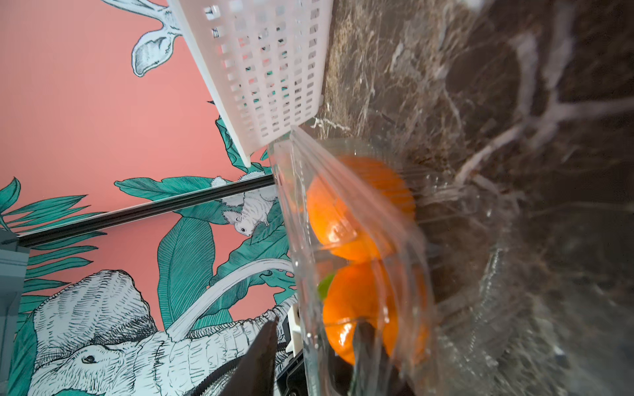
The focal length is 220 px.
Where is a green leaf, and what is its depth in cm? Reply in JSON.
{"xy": [186, 248], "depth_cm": 78.3}
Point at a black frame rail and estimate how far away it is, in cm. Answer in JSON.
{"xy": [144, 211], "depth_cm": 80.2}
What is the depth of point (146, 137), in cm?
55.7
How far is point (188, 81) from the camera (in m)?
0.463
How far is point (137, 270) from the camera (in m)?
0.752
